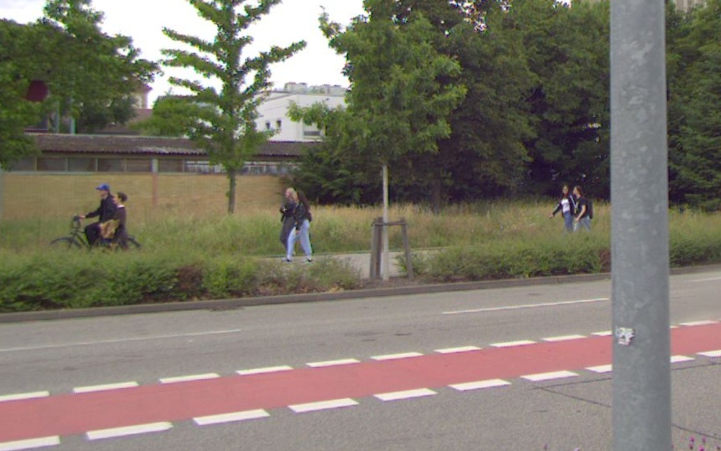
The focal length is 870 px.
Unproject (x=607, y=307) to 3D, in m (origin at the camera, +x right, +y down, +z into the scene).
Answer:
(3.45, 1.10, 11.90)

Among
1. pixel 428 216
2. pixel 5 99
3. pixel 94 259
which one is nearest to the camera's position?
pixel 94 259

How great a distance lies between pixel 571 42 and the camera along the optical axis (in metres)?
35.8

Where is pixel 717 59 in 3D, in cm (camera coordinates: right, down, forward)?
(1470, -655, 3400)

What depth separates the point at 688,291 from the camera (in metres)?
13.4

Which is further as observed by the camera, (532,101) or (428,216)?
(532,101)

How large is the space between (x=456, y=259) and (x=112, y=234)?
678cm

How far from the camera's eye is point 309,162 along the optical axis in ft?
122

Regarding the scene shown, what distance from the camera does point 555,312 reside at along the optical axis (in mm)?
11546

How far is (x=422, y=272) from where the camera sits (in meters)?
17.1

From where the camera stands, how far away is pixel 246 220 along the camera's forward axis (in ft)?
77.4

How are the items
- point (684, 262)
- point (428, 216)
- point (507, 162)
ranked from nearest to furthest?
1. point (684, 262)
2. point (428, 216)
3. point (507, 162)

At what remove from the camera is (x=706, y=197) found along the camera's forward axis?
33003mm

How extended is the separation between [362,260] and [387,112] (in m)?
4.39

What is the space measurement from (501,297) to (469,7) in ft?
57.8

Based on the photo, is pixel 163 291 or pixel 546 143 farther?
pixel 546 143

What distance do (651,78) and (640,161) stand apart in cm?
31

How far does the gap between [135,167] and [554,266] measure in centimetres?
2186

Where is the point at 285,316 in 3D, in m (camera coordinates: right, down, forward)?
(-0.95, 1.15, 12.06)

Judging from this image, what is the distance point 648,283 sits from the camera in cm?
281

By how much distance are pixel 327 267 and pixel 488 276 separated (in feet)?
10.1

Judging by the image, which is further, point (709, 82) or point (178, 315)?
point (709, 82)

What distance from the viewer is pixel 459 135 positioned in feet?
93.2
